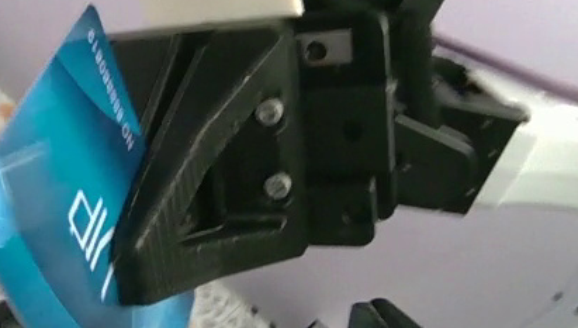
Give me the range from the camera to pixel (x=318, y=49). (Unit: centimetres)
18.1 centimetres or so.

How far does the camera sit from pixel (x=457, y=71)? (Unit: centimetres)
Somewhere near 30.6 centimetres.

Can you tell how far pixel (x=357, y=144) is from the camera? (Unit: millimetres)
Its depth is about 185 millimetres.

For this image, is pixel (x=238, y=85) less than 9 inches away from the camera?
yes

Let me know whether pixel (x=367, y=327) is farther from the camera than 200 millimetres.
no

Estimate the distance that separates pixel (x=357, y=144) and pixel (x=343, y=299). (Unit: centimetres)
Somewhere around 66.5 centimetres.

